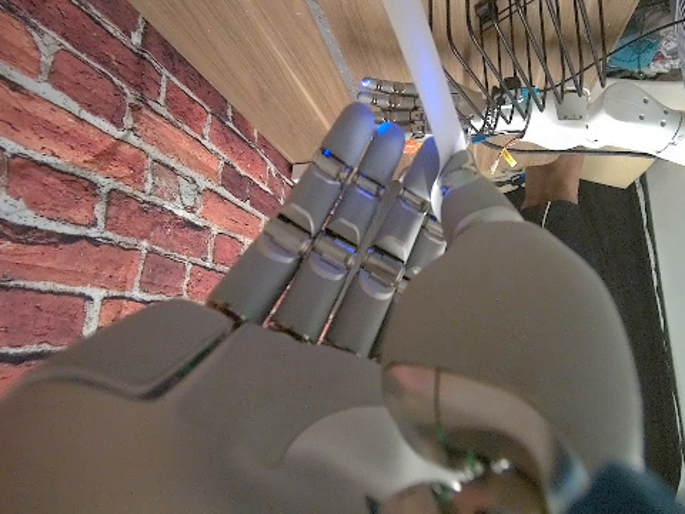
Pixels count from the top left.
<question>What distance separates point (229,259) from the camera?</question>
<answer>about 68.7 centimeters</answer>
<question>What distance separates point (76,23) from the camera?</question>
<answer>about 45.9 centimeters</answer>
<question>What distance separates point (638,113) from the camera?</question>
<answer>about 41.7 centimeters</answer>
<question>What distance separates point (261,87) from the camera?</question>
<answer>about 65.6 centimeters</answer>
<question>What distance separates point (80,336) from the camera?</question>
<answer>about 43.0 centimeters</answer>
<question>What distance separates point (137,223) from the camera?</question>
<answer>about 50.3 centimeters</answer>
